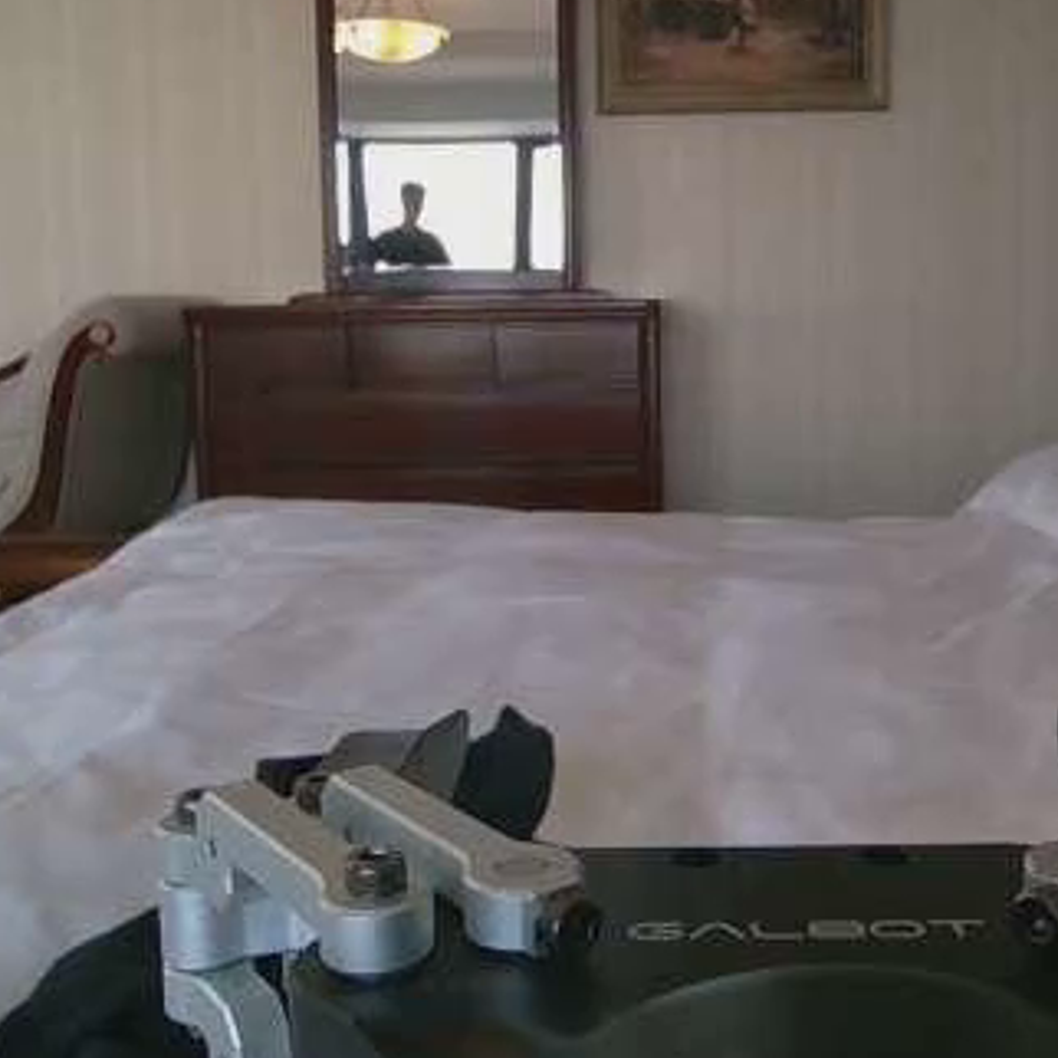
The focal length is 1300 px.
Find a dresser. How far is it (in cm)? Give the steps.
Location: (504, 402)
Edge pixels: (195, 400), (658, 400)
Span in pixels = 658 - 195 = 463 px
True span: about 112.4 cm
Depth = focal length * true span / span in pixels = 1300 * 112.4 / 463 = 315.6 cm
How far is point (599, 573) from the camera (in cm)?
126.0
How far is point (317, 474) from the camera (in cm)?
314.9
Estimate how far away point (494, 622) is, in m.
1.088
